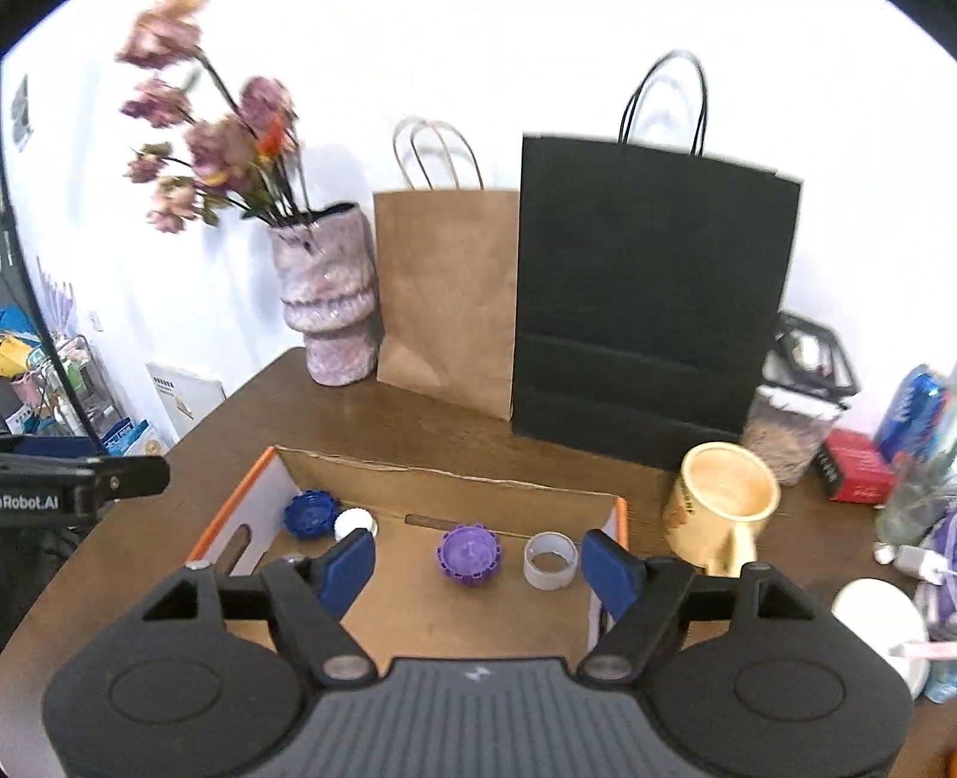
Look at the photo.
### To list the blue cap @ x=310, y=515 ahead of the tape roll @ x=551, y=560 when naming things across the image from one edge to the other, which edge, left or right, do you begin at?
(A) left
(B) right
(A) left

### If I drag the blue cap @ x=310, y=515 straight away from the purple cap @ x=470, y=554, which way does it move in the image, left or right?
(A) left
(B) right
(A) left

